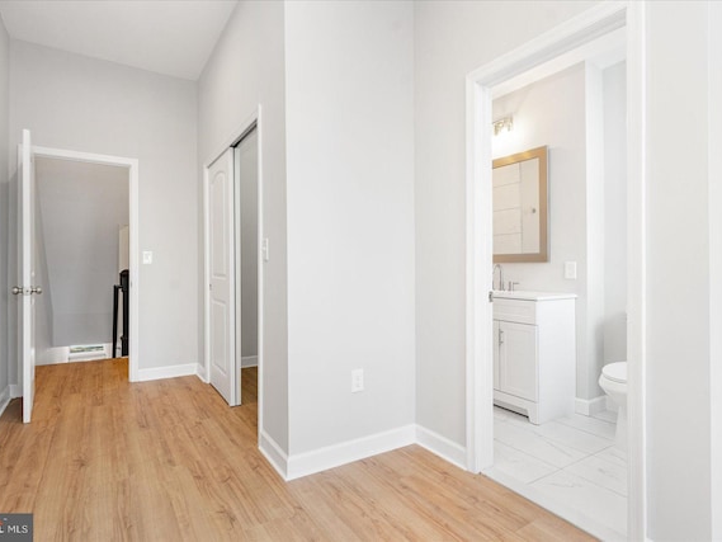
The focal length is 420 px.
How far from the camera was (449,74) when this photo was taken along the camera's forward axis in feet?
7.57

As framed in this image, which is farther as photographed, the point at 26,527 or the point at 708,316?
the point at 26,527

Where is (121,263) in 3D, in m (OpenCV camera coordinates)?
(-3.45, -0.11, 5.95)

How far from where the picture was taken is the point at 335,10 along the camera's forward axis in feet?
7.48

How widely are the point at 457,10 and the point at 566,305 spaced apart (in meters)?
2.05

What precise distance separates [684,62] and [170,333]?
4.20 metres

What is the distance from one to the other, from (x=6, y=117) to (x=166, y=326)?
7.16 ft

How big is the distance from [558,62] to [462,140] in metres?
1.52

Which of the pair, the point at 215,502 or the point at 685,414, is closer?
the point at 685,414

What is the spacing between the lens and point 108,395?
11.4 ft

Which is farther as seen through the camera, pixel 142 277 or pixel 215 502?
pixel 142 277

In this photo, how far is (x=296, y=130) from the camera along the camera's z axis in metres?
2.16

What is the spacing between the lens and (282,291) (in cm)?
219

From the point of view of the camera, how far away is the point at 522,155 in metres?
3.46

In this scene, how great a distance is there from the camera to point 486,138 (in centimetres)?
217

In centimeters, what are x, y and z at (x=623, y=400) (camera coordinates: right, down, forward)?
(142, 70, 230)

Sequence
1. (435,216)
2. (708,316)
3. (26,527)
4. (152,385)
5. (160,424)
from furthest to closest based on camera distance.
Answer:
1. (152,385)
2. (160,424)
3. (435,216)
4. (26,527)
5. (708,316)

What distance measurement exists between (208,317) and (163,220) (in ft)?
3.61

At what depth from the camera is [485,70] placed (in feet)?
6.82

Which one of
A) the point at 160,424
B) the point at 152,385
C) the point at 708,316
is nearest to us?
the point at 708,316

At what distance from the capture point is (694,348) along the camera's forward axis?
4.56ft

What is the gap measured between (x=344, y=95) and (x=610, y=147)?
2.08 meters

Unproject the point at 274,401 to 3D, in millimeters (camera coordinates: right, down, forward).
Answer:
(-475, 718, 2296)
